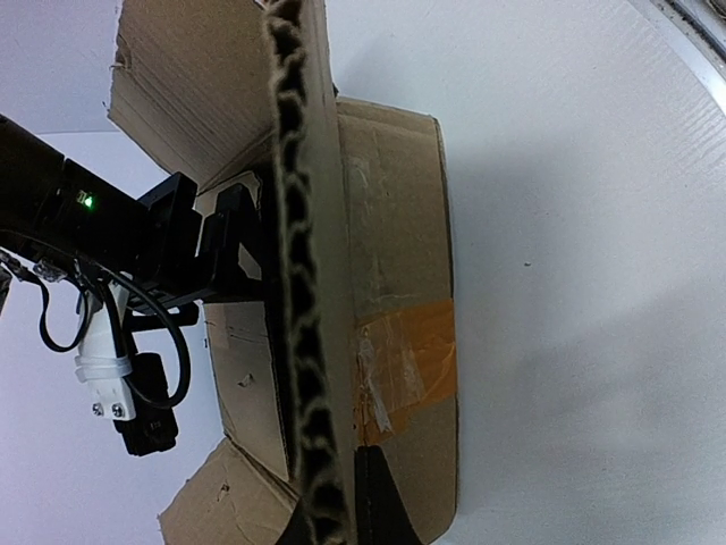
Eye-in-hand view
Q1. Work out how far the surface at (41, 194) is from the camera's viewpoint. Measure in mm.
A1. The camera is 134 mm from the surface at (41, 194).

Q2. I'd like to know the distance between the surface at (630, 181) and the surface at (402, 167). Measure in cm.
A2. Best guess: 10.0 cm.

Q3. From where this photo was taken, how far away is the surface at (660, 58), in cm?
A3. I'd say 10.1 cm.

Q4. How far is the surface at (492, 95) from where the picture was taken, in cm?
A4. I'd say 17.0 cm.

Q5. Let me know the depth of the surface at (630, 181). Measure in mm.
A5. That's 123 mm.

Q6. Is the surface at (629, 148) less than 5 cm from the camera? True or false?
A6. False

